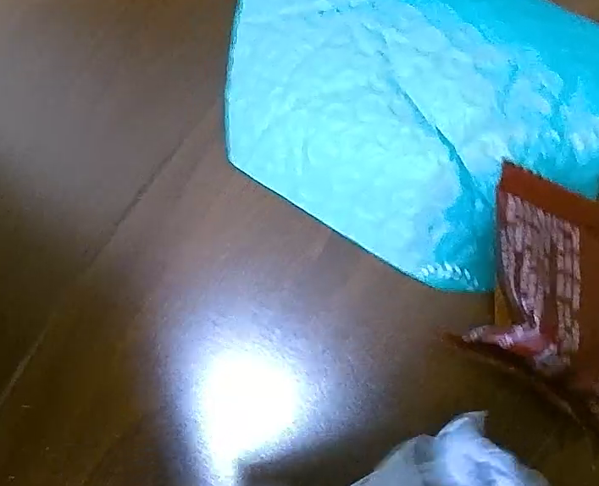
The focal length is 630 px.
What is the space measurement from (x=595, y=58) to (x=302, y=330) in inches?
4.71

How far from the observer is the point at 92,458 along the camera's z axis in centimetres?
19.7

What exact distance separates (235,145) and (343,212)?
0.128 feet

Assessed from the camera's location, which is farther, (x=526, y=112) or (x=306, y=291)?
(x=306, y=291)

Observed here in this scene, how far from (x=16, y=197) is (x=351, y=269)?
122 millimetres

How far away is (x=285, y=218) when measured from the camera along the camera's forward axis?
7.77 inches

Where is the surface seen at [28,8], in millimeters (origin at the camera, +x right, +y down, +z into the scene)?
(-107, -96, 223)

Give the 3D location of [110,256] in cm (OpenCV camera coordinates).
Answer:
(-6.2, 0.3, 20.4)

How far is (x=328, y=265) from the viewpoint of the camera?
0.635 feet

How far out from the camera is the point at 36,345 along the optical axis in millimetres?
205

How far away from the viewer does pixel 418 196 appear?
173 millimetres

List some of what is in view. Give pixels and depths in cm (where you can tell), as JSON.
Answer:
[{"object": "wood floor", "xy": [5, 152], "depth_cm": 21.6}, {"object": "red wrapper", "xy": [573, 295]}]

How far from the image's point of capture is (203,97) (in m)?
0.207

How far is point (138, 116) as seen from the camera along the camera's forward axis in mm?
209

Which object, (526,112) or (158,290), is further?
(158,290)

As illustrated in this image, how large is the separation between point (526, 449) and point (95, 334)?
5.63 inches

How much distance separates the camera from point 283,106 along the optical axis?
0.183 m
